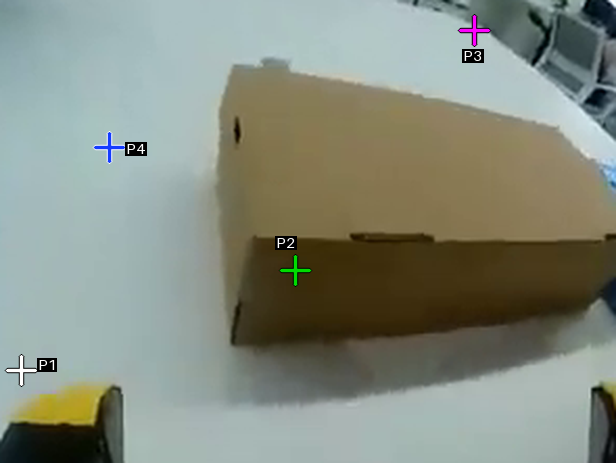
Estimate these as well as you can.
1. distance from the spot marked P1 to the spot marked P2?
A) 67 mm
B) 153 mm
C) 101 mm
B
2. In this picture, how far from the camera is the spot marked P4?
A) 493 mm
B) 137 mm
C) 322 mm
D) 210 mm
C
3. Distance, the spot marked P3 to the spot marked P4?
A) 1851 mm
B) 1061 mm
B
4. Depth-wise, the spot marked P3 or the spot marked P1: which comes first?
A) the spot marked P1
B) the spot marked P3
A
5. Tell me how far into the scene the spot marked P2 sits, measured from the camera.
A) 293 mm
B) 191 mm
B
